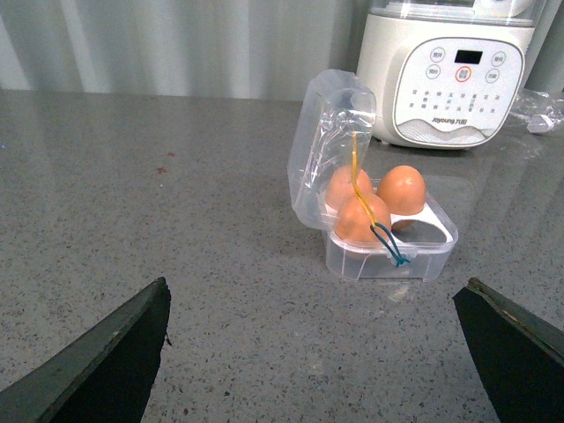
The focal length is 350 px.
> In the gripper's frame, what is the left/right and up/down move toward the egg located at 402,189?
Right 8.9 centimeters, down 5.3 centimeters.
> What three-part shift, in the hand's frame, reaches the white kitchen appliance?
Right 18.4 centimeters, up 1.9 centimeters, forward 37.7 centimeters.
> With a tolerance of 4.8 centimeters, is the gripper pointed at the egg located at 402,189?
No.
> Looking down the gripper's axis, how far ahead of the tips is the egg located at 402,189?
18.0 centimeters.
